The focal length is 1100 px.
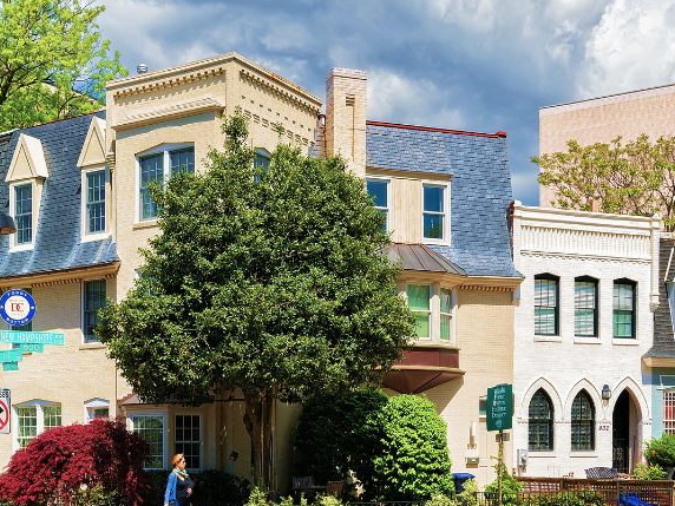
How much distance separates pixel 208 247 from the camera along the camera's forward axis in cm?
2198

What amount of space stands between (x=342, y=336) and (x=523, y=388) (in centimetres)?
1139

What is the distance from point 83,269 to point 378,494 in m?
9.60

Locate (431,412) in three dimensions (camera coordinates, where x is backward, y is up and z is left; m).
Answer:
(-26.20, -3.77, -2.22)

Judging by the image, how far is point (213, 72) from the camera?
2639cm

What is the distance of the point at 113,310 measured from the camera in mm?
22394

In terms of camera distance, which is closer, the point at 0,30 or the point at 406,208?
the point at 406,208

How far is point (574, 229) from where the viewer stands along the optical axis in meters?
33.1

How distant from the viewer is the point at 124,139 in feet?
92.4

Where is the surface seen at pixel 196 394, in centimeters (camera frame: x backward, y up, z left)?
(-2250, -288, 288)

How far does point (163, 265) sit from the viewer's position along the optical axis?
72.8ft

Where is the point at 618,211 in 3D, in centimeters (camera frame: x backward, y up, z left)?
(-4935, 184, -1253)

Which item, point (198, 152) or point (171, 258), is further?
point (198, 152)

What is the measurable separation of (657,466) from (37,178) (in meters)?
19.6

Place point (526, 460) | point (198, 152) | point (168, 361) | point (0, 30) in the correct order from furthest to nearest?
point (0, 30) → point (526, 460) → point (198, 152) → point (168, 361)

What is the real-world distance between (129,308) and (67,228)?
28.5 feet

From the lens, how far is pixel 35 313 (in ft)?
99.4

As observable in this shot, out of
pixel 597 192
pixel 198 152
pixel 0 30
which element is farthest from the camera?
pixel 597 192

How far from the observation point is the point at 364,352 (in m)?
22.3

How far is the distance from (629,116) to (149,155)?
53.8 m

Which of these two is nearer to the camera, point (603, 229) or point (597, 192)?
point (603, 229)

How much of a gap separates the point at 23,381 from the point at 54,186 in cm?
545

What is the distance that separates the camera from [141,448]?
23.4 meters
